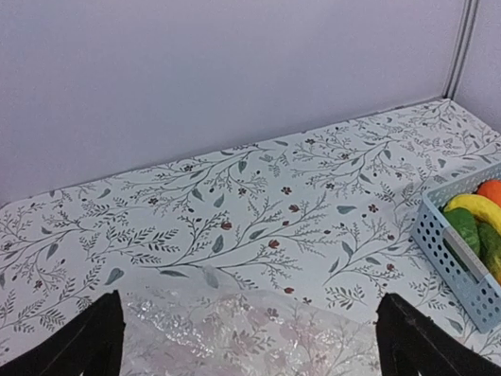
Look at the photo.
Question: End effector frame, image vertical: up or down toward the perforated blue basket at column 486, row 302?
[A] up
[B] down
Answer: B

Question: To center the gripper on the perforated blue basket, go left or right?
[A] right
[B] left
Answer: A

Question: I'd like the distance from the camera to the perforated blue basket.
[A] 281 millimeters
[B] 32 millimeters
[C] 136 millimeters
[D] 66 millimeters
Answer: A

